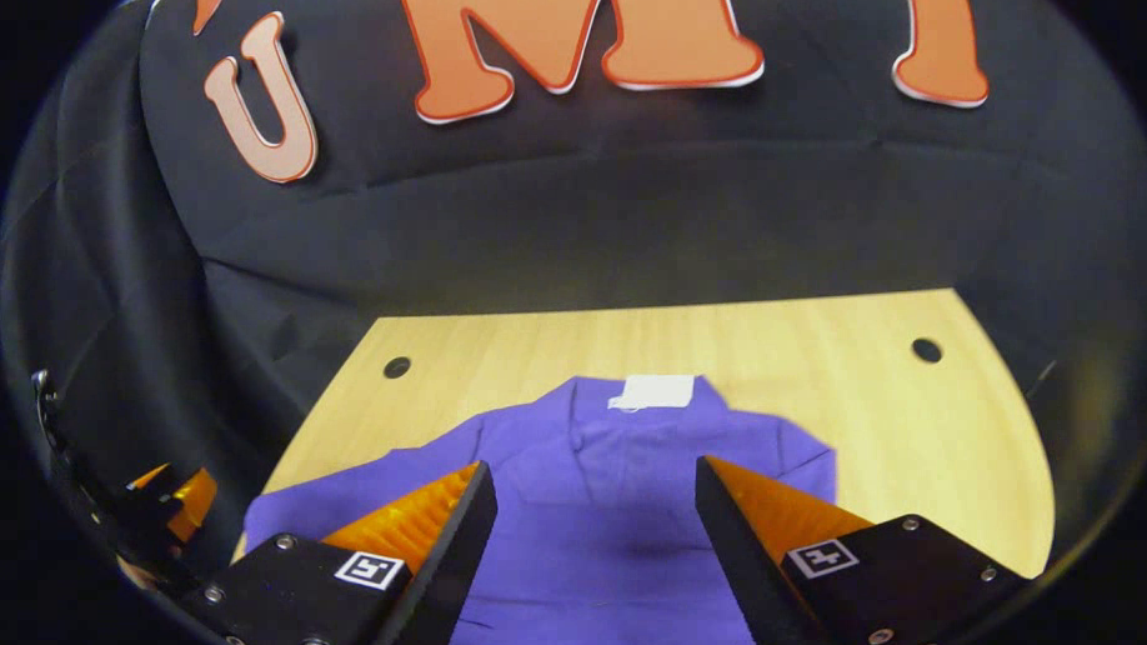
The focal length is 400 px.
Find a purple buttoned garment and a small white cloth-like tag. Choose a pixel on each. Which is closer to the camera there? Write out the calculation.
Purple buttoned garment: at (591, 466), depth ≈ 40.6 cm
Small white cloth-like tag: at (652, 391), depth ≈ 48.7 cm
Comparison: 40.6 < 48.7
Closer: purple buttoned garment
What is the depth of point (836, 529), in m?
0.078
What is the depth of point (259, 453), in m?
0.642
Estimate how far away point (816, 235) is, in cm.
45.7
